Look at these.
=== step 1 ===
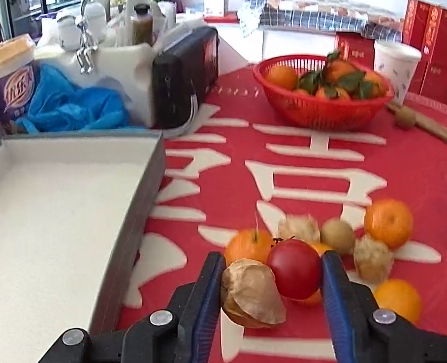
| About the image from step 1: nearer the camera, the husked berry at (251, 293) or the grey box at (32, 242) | The husked berry |
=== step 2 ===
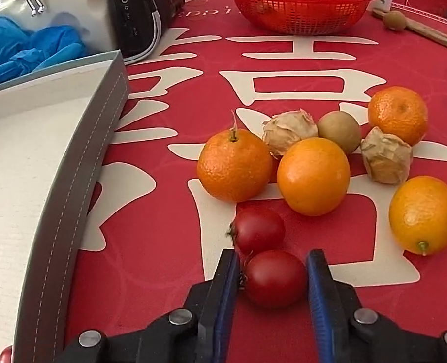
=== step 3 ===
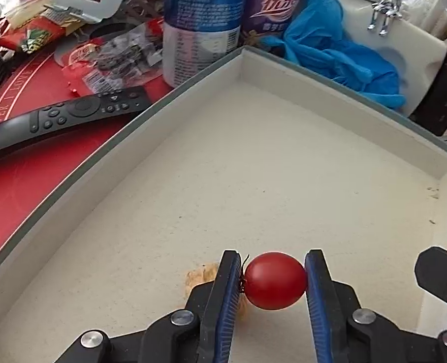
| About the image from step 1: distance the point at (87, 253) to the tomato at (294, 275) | 0.162 meters |
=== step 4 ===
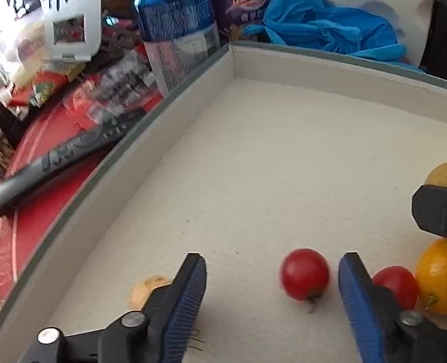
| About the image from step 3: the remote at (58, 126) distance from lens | 0.194 meters |
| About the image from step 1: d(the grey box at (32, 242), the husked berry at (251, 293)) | 0.204 meters |
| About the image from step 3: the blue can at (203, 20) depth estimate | 0.199 meters |
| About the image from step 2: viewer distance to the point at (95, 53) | 0.267 meters |
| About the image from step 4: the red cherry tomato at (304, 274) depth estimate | 0.114 meters |
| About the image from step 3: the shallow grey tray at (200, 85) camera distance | 0.210 meters |
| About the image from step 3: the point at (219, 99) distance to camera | 0.239 meters |
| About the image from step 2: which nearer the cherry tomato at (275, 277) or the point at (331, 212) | The cherry tomato at (275, 277) |
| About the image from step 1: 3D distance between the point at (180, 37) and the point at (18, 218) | 0.270 meters |
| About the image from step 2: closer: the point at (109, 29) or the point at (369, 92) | The point at (369, 92) |
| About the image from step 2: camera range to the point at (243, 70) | 0.234 meters |
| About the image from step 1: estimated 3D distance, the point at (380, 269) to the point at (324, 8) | 1.504 meters |
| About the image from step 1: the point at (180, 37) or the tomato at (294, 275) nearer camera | The tomato at (294, 275) |
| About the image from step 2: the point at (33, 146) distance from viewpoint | 0.201 meters |
